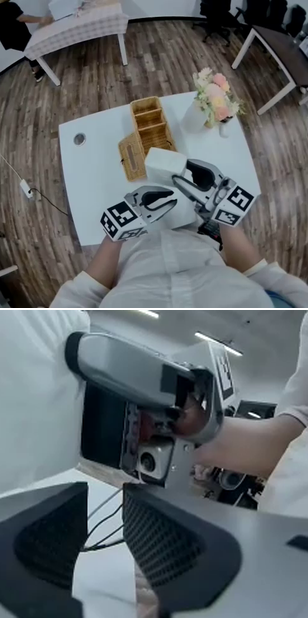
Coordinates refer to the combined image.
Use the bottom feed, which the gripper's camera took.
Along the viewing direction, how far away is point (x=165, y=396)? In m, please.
Roughly 0.135 m from the viewpoint.
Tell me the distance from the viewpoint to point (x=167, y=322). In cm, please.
442.6 cm or so.
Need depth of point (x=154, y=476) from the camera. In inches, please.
That's 7.1 in.
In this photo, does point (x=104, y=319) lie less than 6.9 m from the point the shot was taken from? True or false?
true
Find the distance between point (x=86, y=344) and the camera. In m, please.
Approximately 0.092 m.
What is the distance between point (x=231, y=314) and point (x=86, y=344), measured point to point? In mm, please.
I'd say 5259 mm.
